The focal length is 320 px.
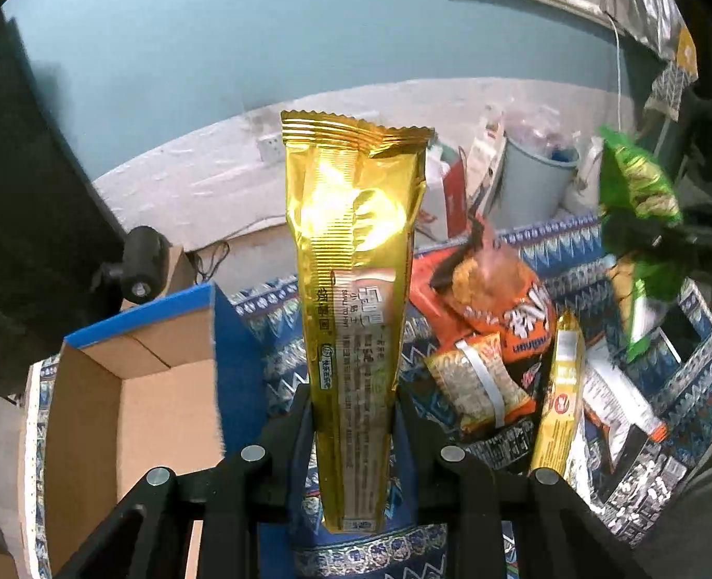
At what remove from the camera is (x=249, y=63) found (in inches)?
23.00

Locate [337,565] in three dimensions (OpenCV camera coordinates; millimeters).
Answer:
(-14, 227, 190)

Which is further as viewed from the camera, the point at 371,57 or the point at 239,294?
the point at 371,57

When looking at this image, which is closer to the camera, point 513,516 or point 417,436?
point 513,516

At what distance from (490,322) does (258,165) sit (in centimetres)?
75.3

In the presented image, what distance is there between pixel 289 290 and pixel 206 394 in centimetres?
15.2

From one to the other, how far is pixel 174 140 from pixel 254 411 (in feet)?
2.480

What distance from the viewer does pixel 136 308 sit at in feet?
0.837

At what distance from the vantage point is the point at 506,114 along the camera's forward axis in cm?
72.4

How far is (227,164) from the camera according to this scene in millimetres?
777

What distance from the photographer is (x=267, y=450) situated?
0.078 metres

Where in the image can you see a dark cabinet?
(4, 208)

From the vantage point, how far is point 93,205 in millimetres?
651

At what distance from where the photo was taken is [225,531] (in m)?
0.046

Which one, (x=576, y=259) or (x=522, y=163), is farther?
(x=522, y=163)

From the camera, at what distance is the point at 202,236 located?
93.2 cm

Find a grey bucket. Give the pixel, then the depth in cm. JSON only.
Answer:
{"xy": [533, 190], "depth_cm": 80.0}

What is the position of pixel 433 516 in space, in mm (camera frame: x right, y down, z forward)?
(19, 53, 59)

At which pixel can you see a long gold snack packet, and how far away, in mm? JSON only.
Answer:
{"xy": [354, 283], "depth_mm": 92}

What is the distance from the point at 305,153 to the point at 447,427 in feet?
0.885
